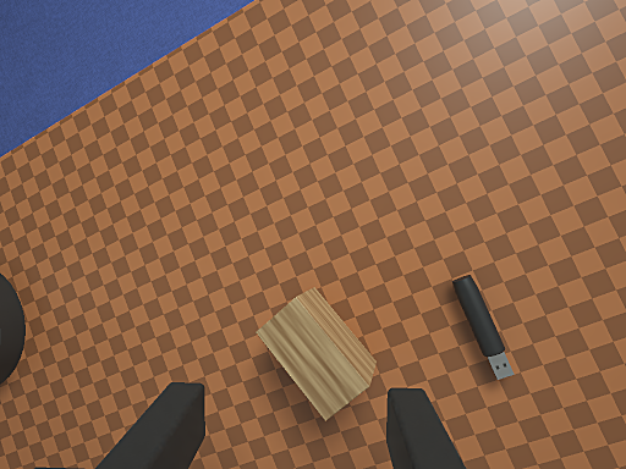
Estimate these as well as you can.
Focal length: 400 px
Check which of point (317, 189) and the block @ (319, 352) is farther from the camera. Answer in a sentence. Checking point (317, 189) against the block @ (319, 352), the farther from the camera turns out to be point (317, 189).
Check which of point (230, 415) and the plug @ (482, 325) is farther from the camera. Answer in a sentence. Checking point (230, 415) against the plug @ (482, 325), the farther from the camera turns out to be point (230, 415).
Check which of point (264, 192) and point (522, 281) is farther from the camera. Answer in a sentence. Checking point (264, 192) against point (522, 281), the farther from the camera turns out to be point (264, 192).
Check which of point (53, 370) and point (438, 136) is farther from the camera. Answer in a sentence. Checking point (53, 370) against point (438, 136), the farther from the camera turns out to be point (53, 370).
